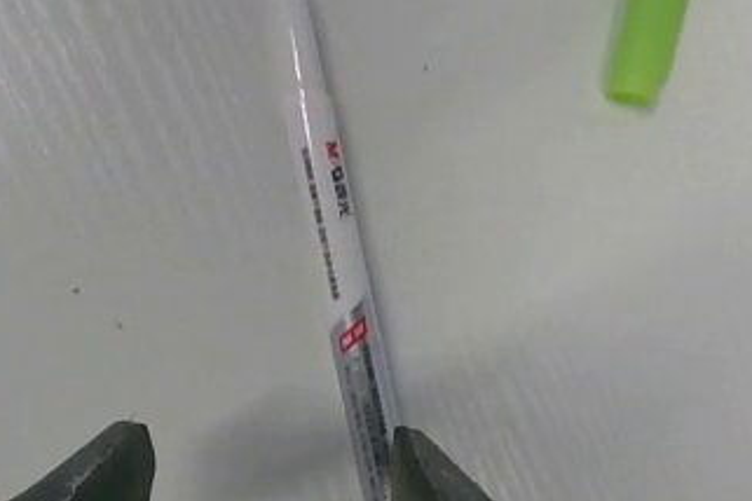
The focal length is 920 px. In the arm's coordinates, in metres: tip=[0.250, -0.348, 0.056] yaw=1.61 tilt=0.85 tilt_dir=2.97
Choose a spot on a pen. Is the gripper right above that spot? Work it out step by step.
Pen: pixel (359, 345)
Spot straight below the gripper: (270, 421)
Gap right in the picture ≈ 0.018 m
Gap up in the picture ≈ 0.016 m
Picture right, in the arm's axes = (cos(yaw), sin(yaw)) = (cos(1.61), sin(1.61)) = (-0.039, 0.999)
Picture up, in the arm's axes = (-sin(yaw), cos(yaw)) = (-0.999, -0.039)
Move = gap right · picture right + gap up · picture up = 0.018 · (-0.039, 0.999) + 0.016 · (-0.999, -0.039) = (-0.017, 0.017) m
New position = tip + move = (0.250, -0.348) + (-0.017, 0.017) = (0.233, -0.331) m
Length of the move = √((-0.017)² + 0.017²) = 0.024 m
Lined up (within 0.02 m)? 0.024 ≥ 0.02, so no
